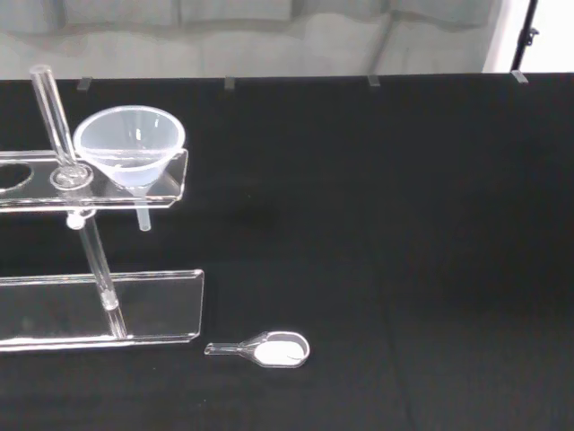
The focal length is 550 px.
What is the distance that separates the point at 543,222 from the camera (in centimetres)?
73.2

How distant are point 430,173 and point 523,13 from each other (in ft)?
1.83

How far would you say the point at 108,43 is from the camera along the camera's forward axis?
3.571 feet

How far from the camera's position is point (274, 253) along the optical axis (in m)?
0.68

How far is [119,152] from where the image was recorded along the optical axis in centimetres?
47.9

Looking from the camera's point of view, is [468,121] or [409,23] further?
[409,23]

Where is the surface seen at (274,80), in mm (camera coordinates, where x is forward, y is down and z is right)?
(1022, -254, -27)

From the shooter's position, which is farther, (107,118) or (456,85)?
(456,85)

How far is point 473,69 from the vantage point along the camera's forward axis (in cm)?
119.4

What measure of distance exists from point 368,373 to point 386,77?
2.130 ft

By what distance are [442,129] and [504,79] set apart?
233 millimetres

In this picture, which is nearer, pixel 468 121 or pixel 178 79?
pixel 468 121

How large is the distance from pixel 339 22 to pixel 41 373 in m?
0.84

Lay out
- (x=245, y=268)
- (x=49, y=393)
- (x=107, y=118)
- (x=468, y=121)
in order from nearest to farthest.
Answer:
(x=107, y=118) < (x=49, y=393) < (x=245, y=268) < (x=468, y=121)

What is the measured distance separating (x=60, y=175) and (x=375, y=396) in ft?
1.17

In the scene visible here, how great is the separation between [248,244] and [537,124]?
1.805ft

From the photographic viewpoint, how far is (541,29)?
1194 mm

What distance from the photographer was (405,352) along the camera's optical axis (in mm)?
572

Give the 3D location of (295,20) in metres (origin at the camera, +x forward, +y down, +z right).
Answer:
(1.082, -0.386, 0.012)

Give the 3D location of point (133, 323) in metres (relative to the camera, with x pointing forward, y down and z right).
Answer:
(0.593, 0.116, -0.168)

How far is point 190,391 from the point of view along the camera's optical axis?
53.4 cm

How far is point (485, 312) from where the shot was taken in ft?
2.02

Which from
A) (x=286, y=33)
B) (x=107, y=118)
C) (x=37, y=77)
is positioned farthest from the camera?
(x=286, y=33)
